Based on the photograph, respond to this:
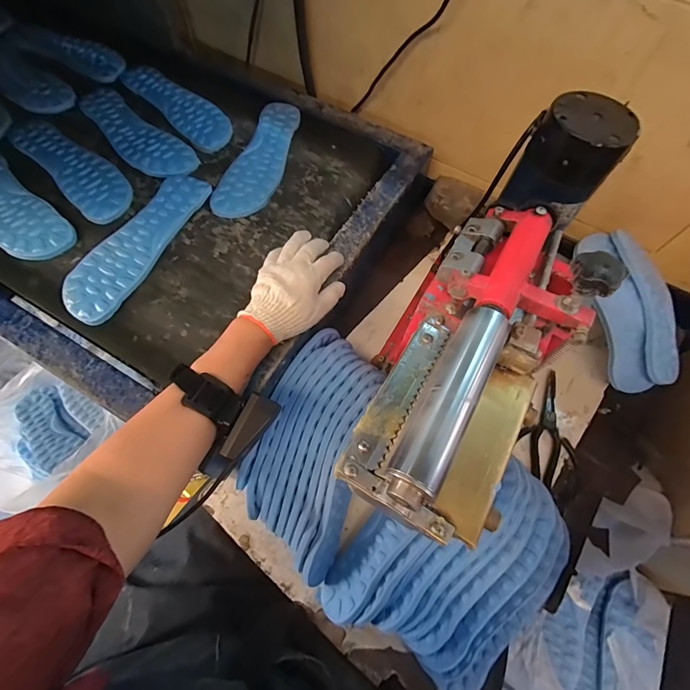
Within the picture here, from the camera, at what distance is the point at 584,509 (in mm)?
497

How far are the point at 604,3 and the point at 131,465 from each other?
0.66m

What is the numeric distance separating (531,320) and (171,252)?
17.84 inches

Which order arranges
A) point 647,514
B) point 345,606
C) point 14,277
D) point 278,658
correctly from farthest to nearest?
point 647,514 > point 14,277 > point 345,606 > point 278,658

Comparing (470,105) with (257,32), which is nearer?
(470,105)

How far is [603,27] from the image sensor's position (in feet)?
1.34

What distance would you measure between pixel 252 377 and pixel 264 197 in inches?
11.48

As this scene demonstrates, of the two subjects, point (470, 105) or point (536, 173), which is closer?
point (536, 173)

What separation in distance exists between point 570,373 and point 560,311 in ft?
1.01

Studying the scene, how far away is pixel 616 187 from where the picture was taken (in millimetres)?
535

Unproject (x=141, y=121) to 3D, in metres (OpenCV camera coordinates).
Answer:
(-0.341, -0.375, 0.607)

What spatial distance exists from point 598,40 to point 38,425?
1076mm

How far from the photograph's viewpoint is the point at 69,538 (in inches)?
8.85

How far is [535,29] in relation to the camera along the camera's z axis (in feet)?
1.44

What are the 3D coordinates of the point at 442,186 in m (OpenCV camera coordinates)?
(0.165, -0.267, 0.609)

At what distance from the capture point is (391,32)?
51.6 cm

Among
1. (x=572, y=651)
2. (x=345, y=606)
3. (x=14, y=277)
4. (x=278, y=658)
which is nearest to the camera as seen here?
(x=278, y=658)

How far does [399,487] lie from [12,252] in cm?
57.0

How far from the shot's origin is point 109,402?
401 mm

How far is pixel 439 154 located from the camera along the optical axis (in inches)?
24.63

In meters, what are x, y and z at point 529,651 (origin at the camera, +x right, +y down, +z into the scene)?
(0.306, 0.508, 0.601)

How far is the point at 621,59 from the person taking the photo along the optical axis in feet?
1.39
